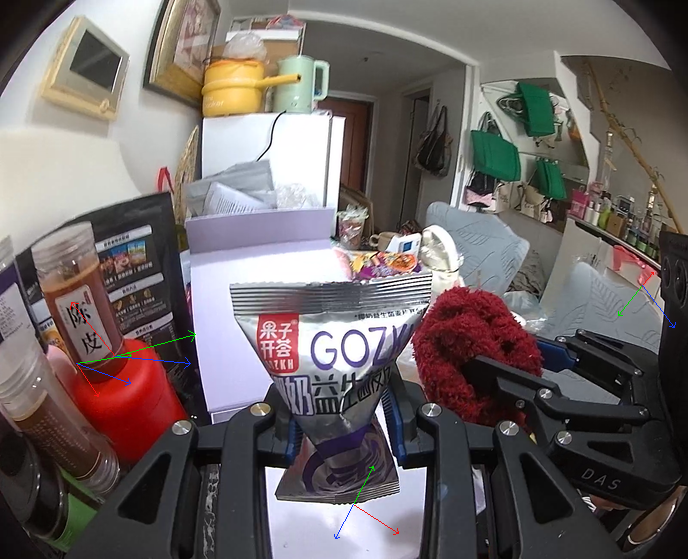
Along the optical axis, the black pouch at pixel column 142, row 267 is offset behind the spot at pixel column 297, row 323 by 142 mm.
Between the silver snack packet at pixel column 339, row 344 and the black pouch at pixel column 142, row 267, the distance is 261 mm.
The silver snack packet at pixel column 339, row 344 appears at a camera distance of 78 mm.
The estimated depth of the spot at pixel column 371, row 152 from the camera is 3365 mm.
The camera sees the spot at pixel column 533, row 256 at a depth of 1691 mm.
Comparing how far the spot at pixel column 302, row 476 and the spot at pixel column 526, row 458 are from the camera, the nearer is the spot at pixel column 526, row 458.
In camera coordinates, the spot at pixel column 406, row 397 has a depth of 85 mm.
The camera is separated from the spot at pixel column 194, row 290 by 308 mm.
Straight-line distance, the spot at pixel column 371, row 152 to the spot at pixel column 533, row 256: 2623 mm.
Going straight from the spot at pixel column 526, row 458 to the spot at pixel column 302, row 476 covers 87 mm.
